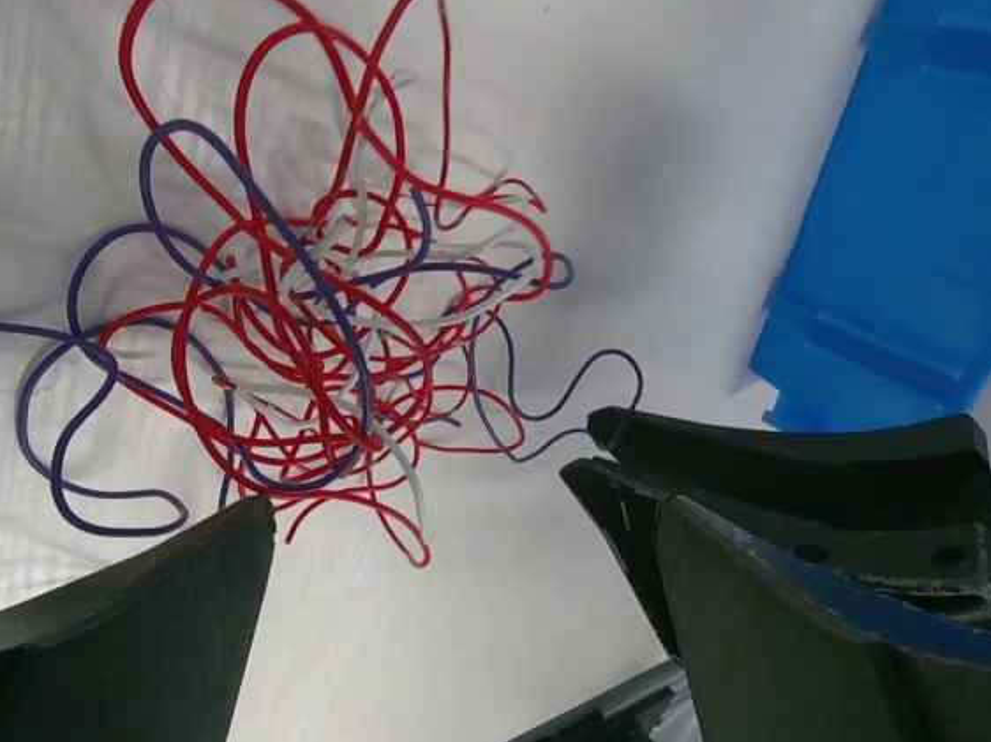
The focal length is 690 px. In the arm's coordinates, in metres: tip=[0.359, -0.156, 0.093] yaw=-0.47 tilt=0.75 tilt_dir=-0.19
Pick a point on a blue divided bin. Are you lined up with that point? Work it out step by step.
Blue divided bin: pixel (898, 312)
Spot straight below the gripper: (305, 376)
Error right in the image ≈ 0.285 m
Error up in the image ≈ -0.065 m, after correcting for the viewing angle (in raw pixels, the point is above the landing spot)
Image right, in the arm's axes = (cos(yaw), sin(yaw)) = (cos(-0.47), sin(-0.47)) = (0.892, -0.453)
Image up, in the arm's axes = (-sin(yaw), cos(yaw)) = (0.453, 0.892)
Move = error right * image right + error up * image up = 0.285 * (0.892, -0.453) + (-0.065) * (0.453, 0.892) = (0.225, -0.187) m
Target = tip + move = (0.359, -0.156) + (0.225, -0.187) = (0.584, -0.343) m
Distance to move = sqrt(0.225^2 + (-0.187)^2) = 0.293 m
Lined up (within 0.02 m)? 0.293 >= 0.02, so no
